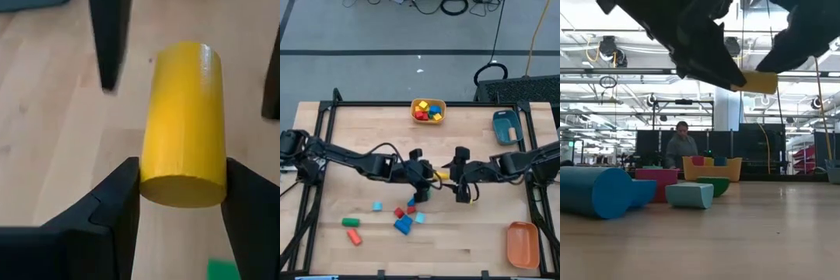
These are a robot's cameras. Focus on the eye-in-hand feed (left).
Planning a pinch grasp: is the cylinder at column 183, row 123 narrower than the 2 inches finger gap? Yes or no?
Yes.
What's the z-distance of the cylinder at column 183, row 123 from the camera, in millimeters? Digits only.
89
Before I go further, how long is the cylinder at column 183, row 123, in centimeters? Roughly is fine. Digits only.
6
